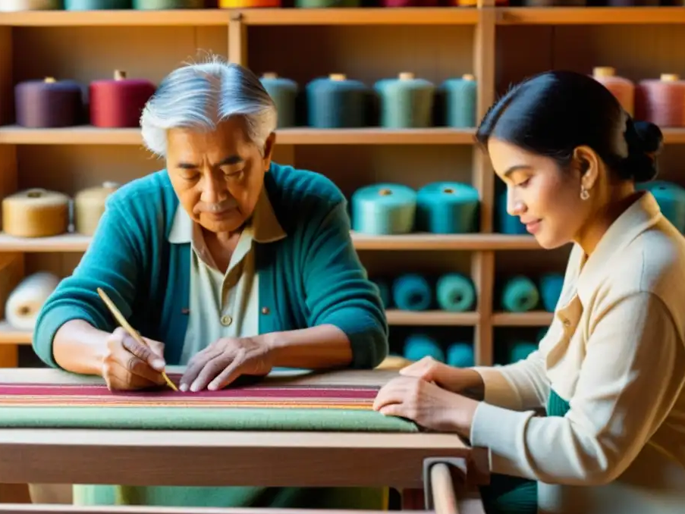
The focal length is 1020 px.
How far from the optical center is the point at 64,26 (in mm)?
3980

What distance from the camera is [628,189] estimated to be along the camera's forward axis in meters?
1.54

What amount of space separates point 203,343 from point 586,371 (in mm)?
825

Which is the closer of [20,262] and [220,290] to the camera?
[220,290]

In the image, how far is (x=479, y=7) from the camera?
363cm

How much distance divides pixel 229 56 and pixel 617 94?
4.63ft

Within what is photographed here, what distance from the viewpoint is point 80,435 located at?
1.43m

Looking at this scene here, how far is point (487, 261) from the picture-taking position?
149 inches

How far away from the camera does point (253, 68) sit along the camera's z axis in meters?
4.02

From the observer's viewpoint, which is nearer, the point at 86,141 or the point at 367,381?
the point at 367,381

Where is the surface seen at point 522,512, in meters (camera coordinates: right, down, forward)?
(0.28, 0.39, 1.58)

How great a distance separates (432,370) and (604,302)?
36cm

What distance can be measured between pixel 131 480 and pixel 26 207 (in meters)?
2.50

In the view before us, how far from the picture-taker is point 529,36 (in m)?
3.98

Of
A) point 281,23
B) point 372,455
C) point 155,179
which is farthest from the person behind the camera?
point 281,23

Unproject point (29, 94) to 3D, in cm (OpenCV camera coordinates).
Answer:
(-114, -59, 370)

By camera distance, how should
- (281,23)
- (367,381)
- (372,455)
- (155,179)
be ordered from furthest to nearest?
(281,23) → (155,179) → (367,381) → (372,455)

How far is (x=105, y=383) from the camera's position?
168 centimetres

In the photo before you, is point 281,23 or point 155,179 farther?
point 281,23

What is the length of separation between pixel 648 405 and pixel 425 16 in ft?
8.15

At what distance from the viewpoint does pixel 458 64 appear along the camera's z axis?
4.02 m

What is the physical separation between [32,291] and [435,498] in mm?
2827

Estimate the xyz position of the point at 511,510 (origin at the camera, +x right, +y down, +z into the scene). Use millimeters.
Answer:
(262, 392, 1585)
